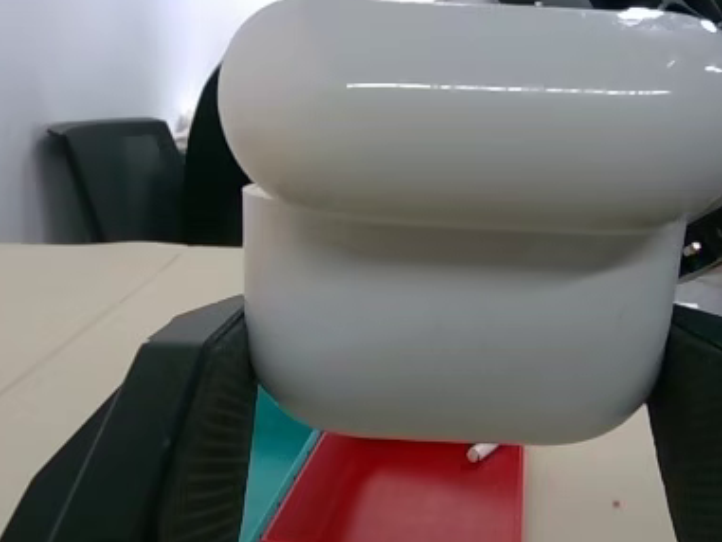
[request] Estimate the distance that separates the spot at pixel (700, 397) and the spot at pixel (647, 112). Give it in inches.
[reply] The distance from the spot at pixel (700, 397) to the spot at pixel (647, 112) is 1.3 inches.
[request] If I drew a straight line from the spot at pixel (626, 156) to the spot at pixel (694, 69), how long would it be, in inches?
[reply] The straight-line distance between the spot at pixel (626, 156) and the spot at pixel (694, 69) is 0.4 inches.
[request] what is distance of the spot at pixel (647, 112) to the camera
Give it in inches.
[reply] The camera is separated from the spot at pixel (647, 112) by 2.7 inches.
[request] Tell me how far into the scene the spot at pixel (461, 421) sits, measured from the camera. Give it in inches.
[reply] The spot at pixel (461, 421) has a depth from the camera of 3.4 inches.
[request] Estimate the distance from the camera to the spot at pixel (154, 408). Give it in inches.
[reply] In this image, the depth of the spot at pixel (154, 408) is roughly 2.8 inches.
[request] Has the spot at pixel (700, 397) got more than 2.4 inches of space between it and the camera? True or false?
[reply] true
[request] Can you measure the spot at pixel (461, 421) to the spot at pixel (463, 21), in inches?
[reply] The estimated distance from the spot at pixel (463, 21) to the spot at pixel (461, 421) is 1.8 inches.
